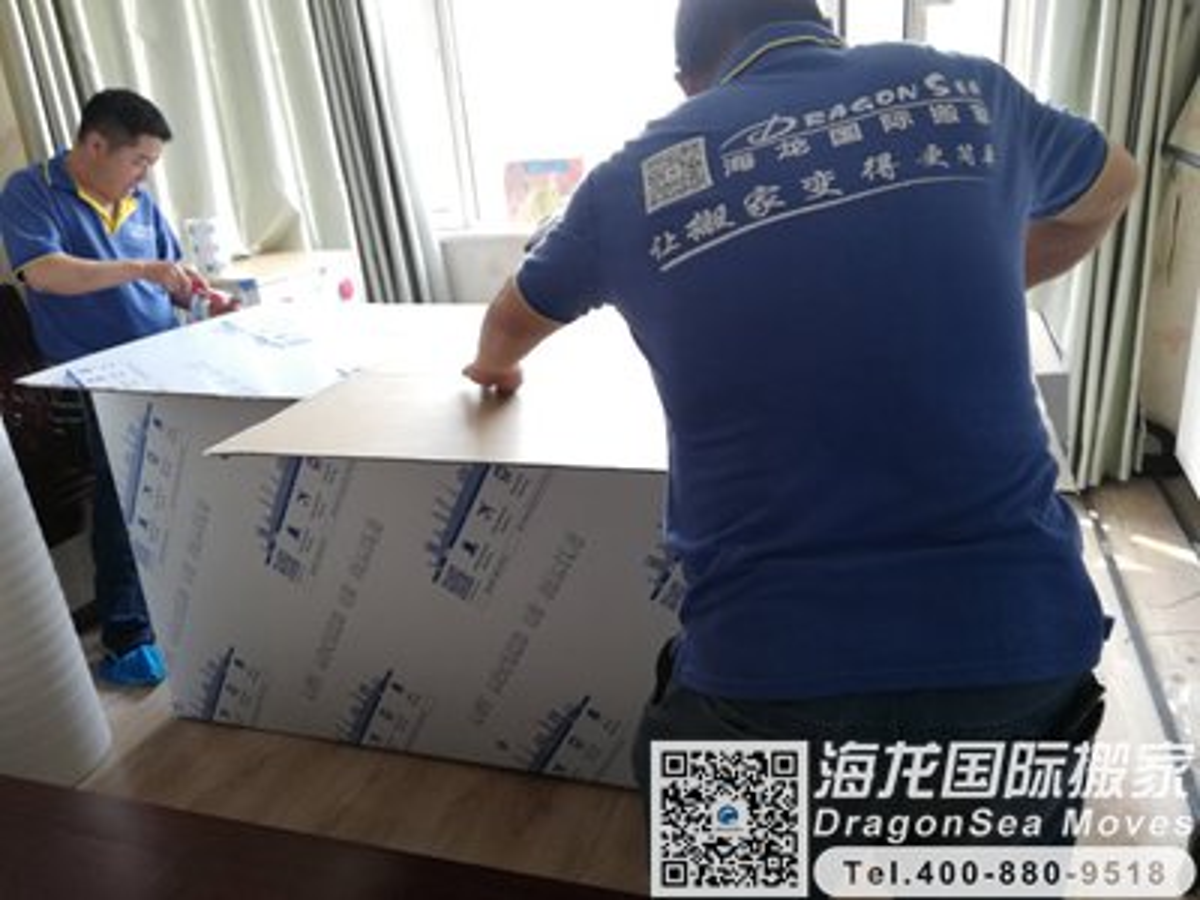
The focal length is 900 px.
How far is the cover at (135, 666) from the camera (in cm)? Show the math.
Edge pixels: (98, 678), (164, 660)
Actual size: about 20.0 cm
Size in the image = sqrt((164 - 98)^2 + (678 - 660)^2) = 68 px
Distance = focal length * actual size / size in the image = 900 * 20.0 / 68 = 264.7 cm
